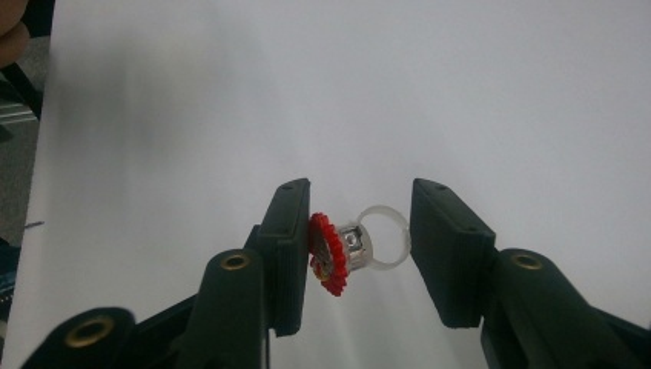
(1) At what distance from the camera does the spot at pixel x=383, y=128 appear?
Options: 4 inches | 8 inches
Solution: 8 inches
(2) Which is the closer of the two, the spot at pixel x=223, y=202 or the spot at pixel x=255, y=260?
Options: the spot at pixel x=223, y=202 | the spot at pixel x=255, y=260
Solution: the spot at pixel x=255, y=260
(3) Please verify whether the lens is less than 4 inches from the spot at pixel x=522, y=260.
Options: Yes | No
Solution: Yes
(4) How far back from the lens is the spot at pixel x=380, y=243?
Options: 10 inches | 7 inches
Solution: 7 inches
(5) Looking at this photo, is the spot at pixel x=220, y=29 or the spot at pixel x=197, y=165 farther from where the picture was taken?
Options: the spot at pixel x=220, y=29 | the spot at pixel x=197, y=165
Solution: the spot at pixel x=220, y=29
